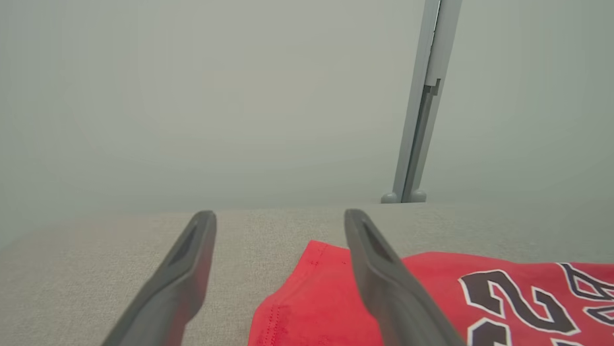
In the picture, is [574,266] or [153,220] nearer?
[574,266]

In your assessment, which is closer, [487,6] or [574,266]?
[574,266]

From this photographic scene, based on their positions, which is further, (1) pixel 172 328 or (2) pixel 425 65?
(2) pixel 425 65

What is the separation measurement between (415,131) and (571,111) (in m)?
0.374

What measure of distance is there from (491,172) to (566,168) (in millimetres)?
211

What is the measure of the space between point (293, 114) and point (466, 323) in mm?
542

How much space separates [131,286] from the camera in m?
0.293

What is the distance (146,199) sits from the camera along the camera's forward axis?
2.282 feet

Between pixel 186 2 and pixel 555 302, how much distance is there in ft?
2.138

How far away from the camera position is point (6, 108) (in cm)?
57.6

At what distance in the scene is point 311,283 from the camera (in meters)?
0.259

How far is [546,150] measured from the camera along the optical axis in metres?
0.820

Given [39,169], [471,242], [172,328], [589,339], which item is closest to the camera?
[172,328]

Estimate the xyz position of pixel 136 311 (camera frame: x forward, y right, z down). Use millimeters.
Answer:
(63, -36, 29)

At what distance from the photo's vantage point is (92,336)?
23.9 centimetres

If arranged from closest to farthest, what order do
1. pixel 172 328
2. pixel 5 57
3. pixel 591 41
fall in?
pixel 172 328 < pixel 5 57 < pixel 591 41

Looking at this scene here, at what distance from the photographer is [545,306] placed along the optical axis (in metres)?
0.232

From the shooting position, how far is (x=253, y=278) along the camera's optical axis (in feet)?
1.009

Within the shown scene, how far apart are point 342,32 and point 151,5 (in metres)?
0.348

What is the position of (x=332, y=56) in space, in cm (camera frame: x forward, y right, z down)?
(65.2, 4.9, -22.6)

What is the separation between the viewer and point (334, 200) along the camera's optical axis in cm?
77.6

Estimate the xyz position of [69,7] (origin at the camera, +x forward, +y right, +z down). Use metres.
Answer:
(0.540, -0.410, -0.288)

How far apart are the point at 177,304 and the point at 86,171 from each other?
72.8 cm
